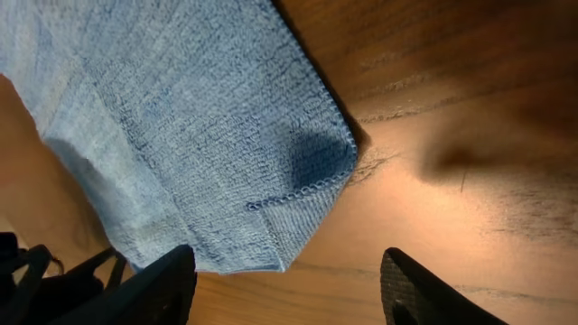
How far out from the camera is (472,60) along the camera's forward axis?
0.283 ft

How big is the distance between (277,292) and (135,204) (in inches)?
5.99

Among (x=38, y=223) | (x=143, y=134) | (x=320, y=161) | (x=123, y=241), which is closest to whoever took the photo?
(x=320, y=161)

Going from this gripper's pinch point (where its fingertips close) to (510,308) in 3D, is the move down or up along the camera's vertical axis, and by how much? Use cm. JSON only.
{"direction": "down", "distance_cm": 2.3}

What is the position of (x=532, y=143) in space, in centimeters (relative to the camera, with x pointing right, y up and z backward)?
(7.4, 0.5, -8.7)

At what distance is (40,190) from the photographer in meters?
0.421

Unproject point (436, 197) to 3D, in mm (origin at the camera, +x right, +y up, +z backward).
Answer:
(57, -14, -111)

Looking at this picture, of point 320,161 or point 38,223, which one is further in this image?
point 38,223

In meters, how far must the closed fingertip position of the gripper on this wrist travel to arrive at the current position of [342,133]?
0.057

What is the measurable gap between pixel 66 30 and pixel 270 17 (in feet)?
0.545

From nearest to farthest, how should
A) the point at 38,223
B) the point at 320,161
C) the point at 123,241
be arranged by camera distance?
the point at 320,161 < the point at 123,241 < the point at 38,223

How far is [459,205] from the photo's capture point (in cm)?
10.7

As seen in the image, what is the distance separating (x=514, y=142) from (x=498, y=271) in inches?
2.09

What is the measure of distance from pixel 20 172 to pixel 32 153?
11.5cm

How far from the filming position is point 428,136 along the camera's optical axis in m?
0.103

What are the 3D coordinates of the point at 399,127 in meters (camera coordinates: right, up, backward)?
(0.041, 0.012, -0.107)

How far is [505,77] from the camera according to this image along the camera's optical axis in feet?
0.275

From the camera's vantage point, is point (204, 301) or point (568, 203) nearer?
point (568, 203)

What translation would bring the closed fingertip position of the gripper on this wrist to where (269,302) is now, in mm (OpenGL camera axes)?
(-12, -68, -117)

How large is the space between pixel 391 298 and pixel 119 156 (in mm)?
226

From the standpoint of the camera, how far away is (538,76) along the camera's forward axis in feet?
0.262

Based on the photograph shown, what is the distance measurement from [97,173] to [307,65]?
0.824 ft

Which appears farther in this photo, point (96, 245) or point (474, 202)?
point (96, 245)

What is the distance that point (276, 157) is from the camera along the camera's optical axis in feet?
0.475

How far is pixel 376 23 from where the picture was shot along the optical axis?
0.096 meters

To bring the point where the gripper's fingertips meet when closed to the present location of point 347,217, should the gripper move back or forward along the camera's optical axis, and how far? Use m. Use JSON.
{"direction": "forward", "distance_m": 0.043}

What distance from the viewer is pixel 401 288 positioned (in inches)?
3.05
